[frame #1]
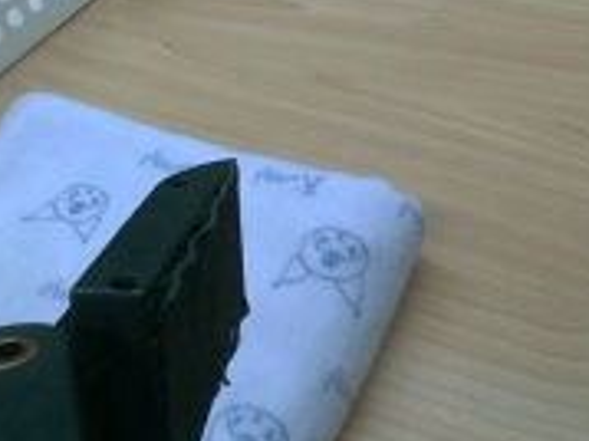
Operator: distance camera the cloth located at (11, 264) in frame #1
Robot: About 0.252 metres
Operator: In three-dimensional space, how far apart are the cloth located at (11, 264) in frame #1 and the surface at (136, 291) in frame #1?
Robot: About 0.198 metres
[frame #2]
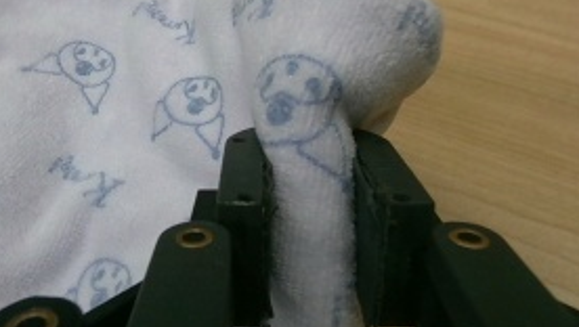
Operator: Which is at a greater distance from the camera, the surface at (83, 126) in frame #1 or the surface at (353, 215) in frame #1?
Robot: The surface at (83, 126) in frame #1
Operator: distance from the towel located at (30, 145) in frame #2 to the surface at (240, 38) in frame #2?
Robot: About 0.061 metres
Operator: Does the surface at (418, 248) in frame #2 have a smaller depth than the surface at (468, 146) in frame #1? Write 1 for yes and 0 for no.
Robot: 1
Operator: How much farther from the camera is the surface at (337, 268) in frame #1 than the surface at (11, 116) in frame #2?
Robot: 0.098 metres
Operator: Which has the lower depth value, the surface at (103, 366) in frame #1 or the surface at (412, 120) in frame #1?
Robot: The surface at (103, 366) in frame #1
